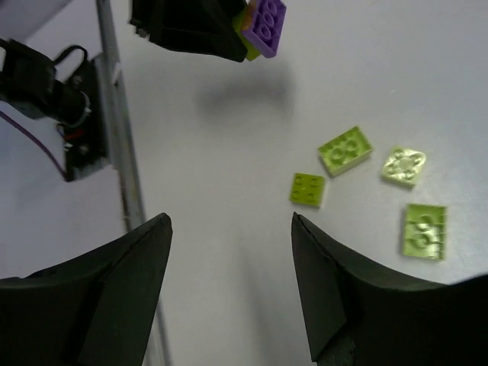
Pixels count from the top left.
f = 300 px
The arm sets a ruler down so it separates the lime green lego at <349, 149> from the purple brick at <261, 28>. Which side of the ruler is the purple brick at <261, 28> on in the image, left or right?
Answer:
left
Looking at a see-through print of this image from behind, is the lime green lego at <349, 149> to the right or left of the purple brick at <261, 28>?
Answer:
left
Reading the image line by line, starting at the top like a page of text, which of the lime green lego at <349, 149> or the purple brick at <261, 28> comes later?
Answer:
the lime green lego
